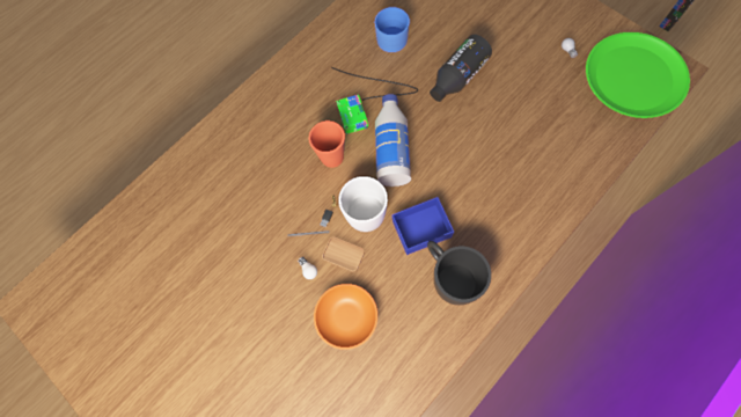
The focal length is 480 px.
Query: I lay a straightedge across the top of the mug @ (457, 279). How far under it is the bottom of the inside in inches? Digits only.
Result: 3.4
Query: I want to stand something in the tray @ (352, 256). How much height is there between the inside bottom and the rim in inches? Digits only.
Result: 0.3
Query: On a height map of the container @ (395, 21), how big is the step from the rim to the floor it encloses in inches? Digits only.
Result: 2.1
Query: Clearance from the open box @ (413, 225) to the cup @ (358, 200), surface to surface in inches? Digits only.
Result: 0.5
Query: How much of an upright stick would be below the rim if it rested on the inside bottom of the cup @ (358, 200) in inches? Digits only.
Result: 2.8
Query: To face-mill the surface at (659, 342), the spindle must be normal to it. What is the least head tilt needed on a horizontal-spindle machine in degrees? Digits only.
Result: 0
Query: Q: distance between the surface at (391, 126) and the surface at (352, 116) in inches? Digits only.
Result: 3.7
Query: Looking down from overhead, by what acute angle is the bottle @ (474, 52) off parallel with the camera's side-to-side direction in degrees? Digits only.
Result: 50
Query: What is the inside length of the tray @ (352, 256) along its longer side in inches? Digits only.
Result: 2.6
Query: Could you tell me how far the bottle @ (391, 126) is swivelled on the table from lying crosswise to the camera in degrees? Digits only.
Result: 88
